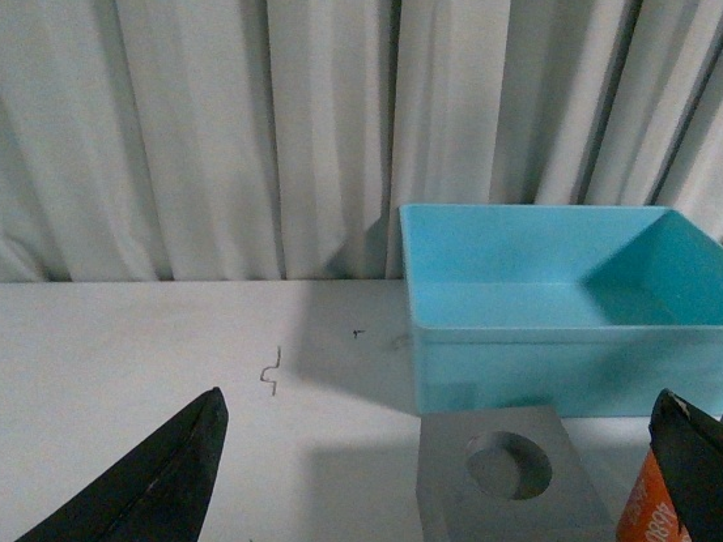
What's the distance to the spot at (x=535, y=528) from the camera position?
10.4 inches
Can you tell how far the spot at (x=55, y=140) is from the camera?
20.8 inches
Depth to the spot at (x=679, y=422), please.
3.5 inches
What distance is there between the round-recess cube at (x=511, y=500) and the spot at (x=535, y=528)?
0.7 inches
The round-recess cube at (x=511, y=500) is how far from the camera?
10.9 inches
